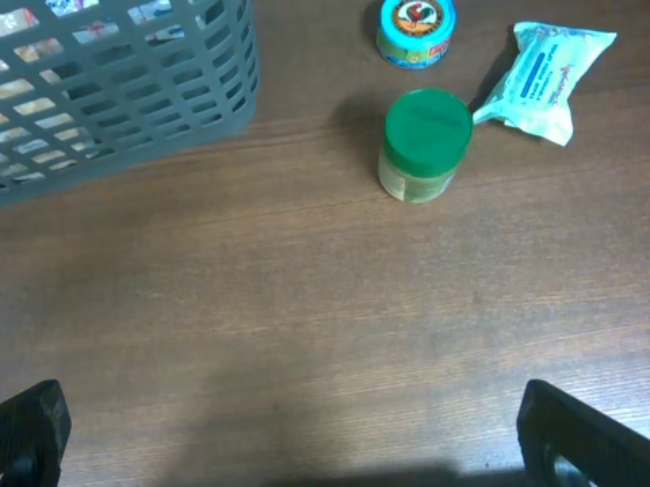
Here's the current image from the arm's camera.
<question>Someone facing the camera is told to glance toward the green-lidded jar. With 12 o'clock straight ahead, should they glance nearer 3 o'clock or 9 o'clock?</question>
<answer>9 o'clock</answer>
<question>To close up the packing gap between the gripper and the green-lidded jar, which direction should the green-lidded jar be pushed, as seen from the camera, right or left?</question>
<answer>Left</answer>
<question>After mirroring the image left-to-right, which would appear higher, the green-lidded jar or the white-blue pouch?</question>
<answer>The white-blue pouch</answer>
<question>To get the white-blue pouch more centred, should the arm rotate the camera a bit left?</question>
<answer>No</answer>
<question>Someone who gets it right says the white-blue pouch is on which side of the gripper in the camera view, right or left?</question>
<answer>Right</answer>
